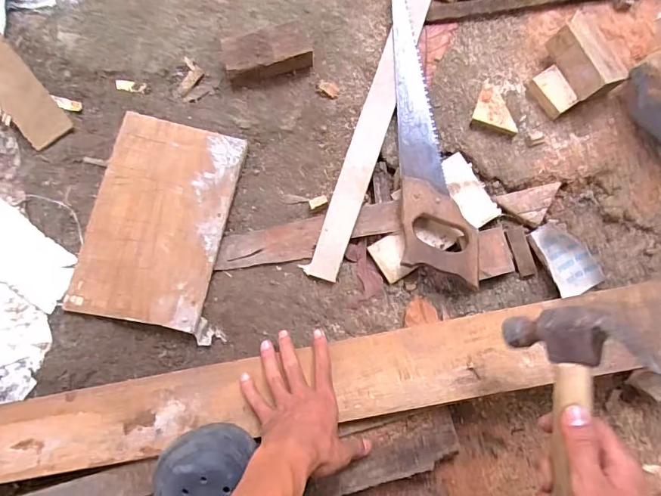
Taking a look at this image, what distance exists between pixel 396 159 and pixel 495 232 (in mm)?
161

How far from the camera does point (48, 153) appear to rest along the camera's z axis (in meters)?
0.616

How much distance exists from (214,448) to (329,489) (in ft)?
0.487

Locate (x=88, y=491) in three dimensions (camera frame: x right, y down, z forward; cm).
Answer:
(-27.3, 27.5, 51.3)

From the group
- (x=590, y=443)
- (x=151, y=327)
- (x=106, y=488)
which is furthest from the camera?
(x=151, y=327)

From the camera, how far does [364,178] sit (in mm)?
597

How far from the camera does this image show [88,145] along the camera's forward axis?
615 millimetres

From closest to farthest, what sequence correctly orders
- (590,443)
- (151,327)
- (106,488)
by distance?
(590,443) < (106,488) < (151,327)

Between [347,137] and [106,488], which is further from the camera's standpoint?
[347,137]

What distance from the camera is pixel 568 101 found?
592 mm

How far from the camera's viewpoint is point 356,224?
0.593 m

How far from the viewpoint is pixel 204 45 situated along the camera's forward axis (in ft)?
2.103

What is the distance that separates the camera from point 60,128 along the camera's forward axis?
24.57 inches

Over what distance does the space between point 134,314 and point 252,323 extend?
0.488 feet

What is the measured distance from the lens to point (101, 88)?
2.091 ft

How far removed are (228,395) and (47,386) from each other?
0.251m

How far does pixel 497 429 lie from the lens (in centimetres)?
55.1

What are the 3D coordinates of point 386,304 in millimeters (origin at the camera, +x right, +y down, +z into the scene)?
(72, 73, 590)

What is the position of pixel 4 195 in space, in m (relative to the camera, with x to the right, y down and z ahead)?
(-0.438, -0.070, 0.608)

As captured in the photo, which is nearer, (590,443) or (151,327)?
(590,443)

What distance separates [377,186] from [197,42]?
0.328m

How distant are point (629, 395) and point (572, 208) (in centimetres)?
24.6
